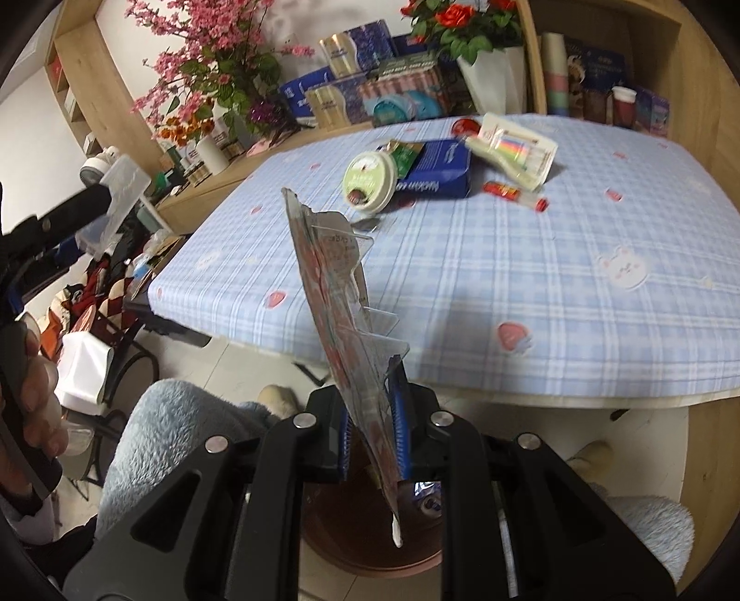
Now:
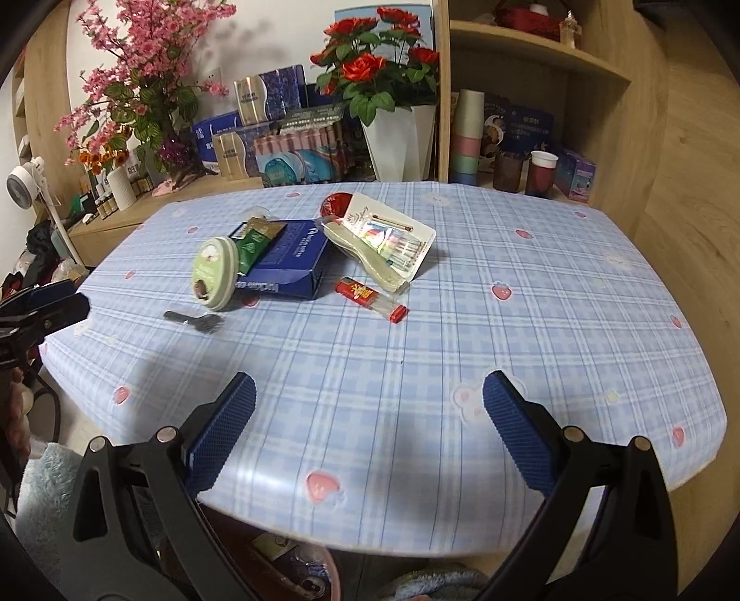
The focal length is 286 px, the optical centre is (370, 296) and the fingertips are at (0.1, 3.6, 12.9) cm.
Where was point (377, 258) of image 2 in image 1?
[514, 164]
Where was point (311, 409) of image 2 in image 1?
[489, 275]
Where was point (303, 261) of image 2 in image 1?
[456, 165]
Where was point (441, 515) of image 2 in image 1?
[608, 356]
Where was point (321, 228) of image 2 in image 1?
[462, 142]
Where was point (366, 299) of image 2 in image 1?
[513, 195]
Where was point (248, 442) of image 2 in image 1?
[435, 307]
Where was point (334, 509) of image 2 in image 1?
[523, 355]
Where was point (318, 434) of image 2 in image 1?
[501, 293]
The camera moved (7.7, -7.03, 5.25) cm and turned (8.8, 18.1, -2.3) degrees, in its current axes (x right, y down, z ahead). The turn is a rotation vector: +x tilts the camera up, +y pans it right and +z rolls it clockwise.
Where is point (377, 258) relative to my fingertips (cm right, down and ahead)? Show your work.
Same point in image 1: (514, 164)
Lens distortion: too large to triangulate
Depth by eye ≈ 32.0 cm
Right of the camera = (x - centre x) × depth / focal length = (377 - 370) × 32.0 / 286 = 0.8 cm
Down from the camera = (y - centre y) × depth / focal length = (258 - 296) × 32.0 / 286 = -4.3 cm
From the fingertips = (right, down, depth) - fingertips = (0.8, -4.3, 32.0) - (0.1, 3.6, 12.9) = (0.7, -7.9, 19.1) cm
Would closing now pinch that exact spot? no
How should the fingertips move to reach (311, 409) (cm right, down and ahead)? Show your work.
Same point in image 1: (489, 275)
Lens distortion: too large to triangulate
Depth by eye ≈ 21.9 cm
Right of the camera ≈ -4.9 cm
Down from the camera ≈ 9.3 cm
From the fingertips = (right, down, depth) - fingertips = (-4.9, 9.3, 21.9) - (0.1, 3.6, 12.9) = (-5.0, 5.7, 9.0) cm
Would closing now pinch that exact spot? no
